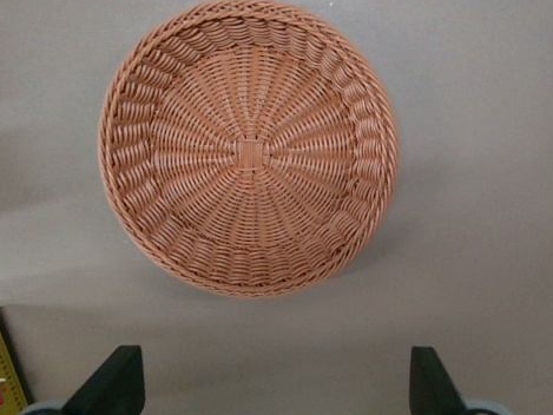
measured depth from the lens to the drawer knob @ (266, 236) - not in view
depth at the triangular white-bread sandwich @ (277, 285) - not in view
